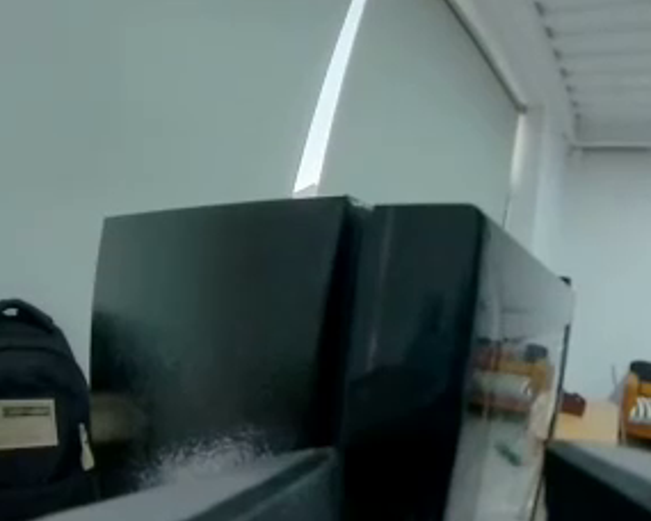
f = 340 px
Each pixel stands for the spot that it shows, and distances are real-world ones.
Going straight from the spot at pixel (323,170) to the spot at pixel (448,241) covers 1121 millimetres.
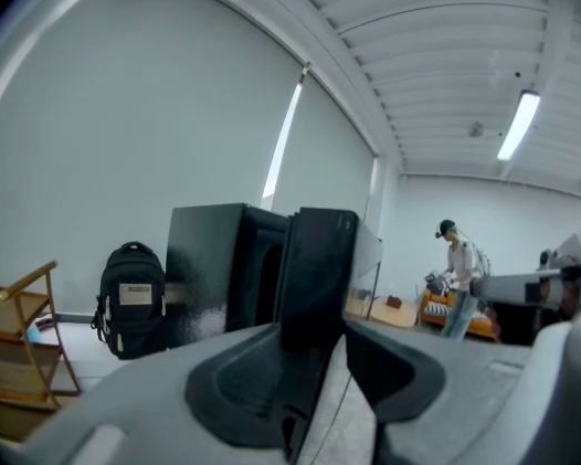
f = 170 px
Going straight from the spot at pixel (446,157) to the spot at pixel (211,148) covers 3439 millimetres.
